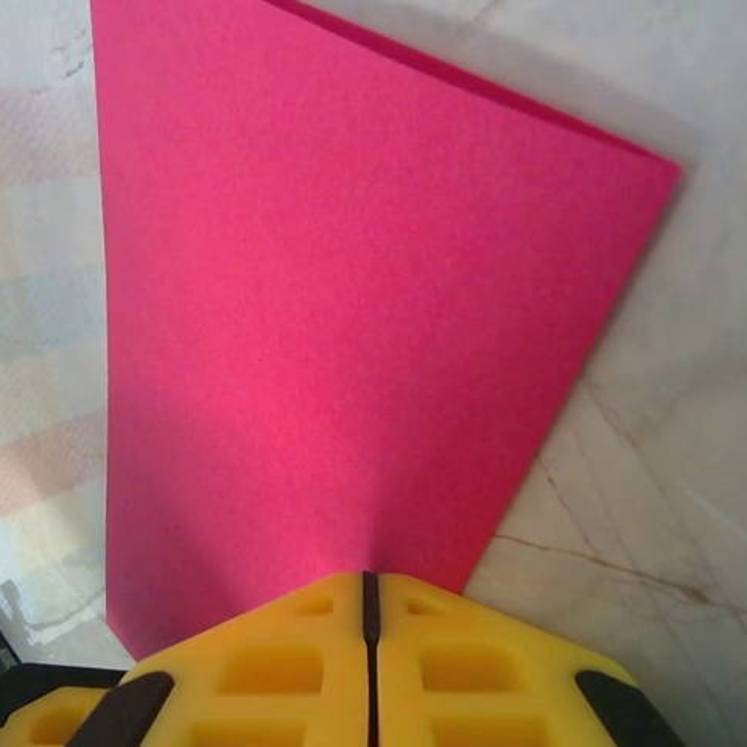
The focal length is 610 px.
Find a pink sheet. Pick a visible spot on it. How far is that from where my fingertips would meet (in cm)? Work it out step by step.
Where the fingertips would meet: pixel (372, 606), depth: about 9.3 cm
Pink sheet: pixel (372, 252), depth: about 7.4 cm
Forward = object depth - fingertip depth = 7.4 - 9.3 = -1.9 cm
Right of the fingertips: about 0.0 cm
Down from the fingertips: about -5.0 cm
Distance = sqrt(forward^2 + right^2 + down^2) = sqrt((-1.9)^2 + 0.0^2 + (-5.0)^2) = 5.3 cm
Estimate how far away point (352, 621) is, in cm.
7.3
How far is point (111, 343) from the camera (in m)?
0.135
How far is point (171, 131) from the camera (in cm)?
9.4
